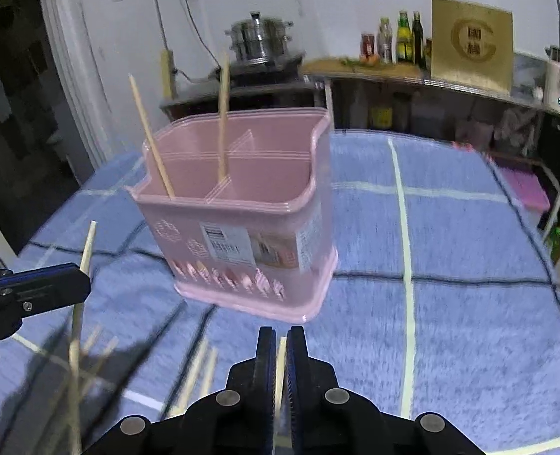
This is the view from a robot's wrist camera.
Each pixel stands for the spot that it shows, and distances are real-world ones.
Between the point at (120, 320) and the point at (444, 68), what's the distance?
approx. 113.9 cm
what depth is the point at (398, 46) at
approx. 116.2 cm
what depth is the point at (17, 227) at
approx. 209.8 cm
Which is further off, the point at (475, 158) or the point at (535, 251)?
the point at (475, 158)
What's the camera depth reading for the point at (444, 68)?
approx. 84.9 cm
What's the camera's distance to the point at (120, 320)?
approx. 26.3 cm
In this photo, does the point at (179, 58) lie less than 200 cm from the point the shot was taken from?
yes
